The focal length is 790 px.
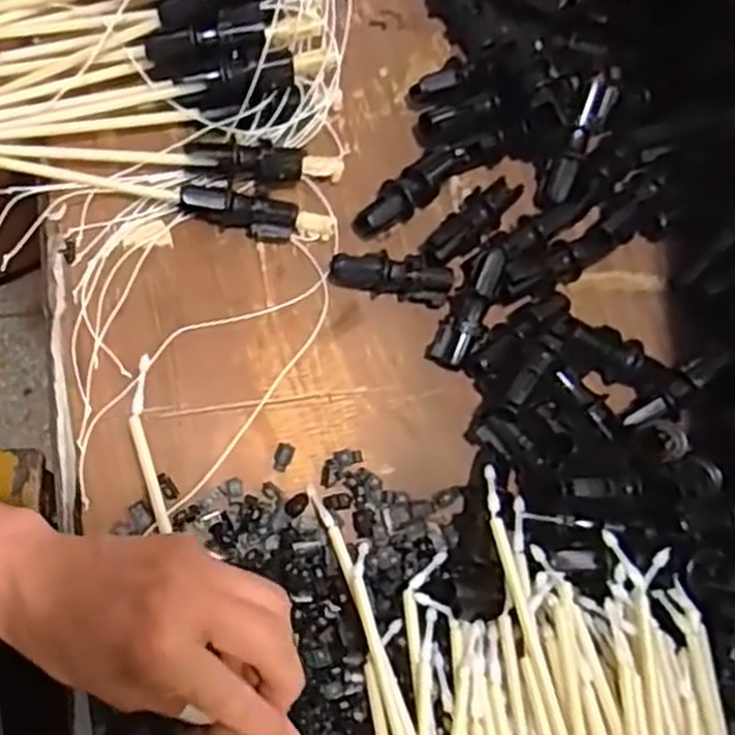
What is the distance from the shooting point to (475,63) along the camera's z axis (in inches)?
20.39

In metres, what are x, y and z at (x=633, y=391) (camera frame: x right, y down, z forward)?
(0.141, 0.019, 0.502)

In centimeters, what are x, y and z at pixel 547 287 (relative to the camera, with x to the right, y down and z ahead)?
(9.2, -4.0, 49.2)

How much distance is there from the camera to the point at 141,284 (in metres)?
0.441

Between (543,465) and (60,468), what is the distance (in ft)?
0.840

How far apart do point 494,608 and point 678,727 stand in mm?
99

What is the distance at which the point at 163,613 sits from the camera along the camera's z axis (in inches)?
10.72

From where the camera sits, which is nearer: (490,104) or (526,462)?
(526,462)

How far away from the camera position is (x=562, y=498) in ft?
1.449

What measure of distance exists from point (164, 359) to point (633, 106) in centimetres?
30.5

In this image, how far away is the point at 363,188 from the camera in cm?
49.9

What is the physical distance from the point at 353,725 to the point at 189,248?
0.900 ft

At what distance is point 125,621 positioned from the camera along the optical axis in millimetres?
273

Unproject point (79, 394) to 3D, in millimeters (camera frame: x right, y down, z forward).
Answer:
(-159, 16, 408)

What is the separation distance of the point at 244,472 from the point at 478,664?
15.2 centimetres

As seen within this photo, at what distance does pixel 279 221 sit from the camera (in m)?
0.460

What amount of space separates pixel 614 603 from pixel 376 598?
11.5 cm

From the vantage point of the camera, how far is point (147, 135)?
1.526 feet

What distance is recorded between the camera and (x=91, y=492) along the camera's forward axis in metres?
0.397
